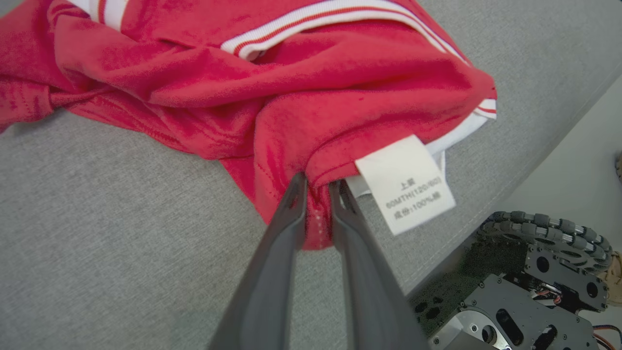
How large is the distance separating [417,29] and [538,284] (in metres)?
0.47

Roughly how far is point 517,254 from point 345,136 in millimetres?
456

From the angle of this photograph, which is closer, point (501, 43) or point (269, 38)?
point (269, 38)

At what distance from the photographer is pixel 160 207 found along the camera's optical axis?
13.7 centimetres

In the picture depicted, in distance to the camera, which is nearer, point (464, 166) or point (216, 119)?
point (216, 119)

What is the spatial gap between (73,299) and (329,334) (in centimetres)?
14.9

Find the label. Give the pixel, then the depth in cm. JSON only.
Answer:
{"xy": [405, 184], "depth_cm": 8.8}

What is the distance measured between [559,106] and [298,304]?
29.9 cm

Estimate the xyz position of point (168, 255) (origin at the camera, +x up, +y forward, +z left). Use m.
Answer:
(-0.052, 0.133, 0.082)

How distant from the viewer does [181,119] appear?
0.445 feet

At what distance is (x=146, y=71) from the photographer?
0.366 feet

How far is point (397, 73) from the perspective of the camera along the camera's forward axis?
4.18 inches

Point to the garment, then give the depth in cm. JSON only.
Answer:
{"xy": [340, 97], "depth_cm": 10.4}

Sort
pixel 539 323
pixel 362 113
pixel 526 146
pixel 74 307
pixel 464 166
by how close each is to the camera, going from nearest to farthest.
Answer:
pixel 362 113
pixel 74 307
pixel 464 166
pixel 526 146
pixel 539 323

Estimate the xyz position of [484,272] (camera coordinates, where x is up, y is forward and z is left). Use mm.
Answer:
(-185, 394, -297)

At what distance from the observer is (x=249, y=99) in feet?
0.41

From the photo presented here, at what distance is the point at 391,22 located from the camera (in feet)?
0.41

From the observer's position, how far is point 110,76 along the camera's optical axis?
109 mm

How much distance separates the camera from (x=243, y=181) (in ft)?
0.46
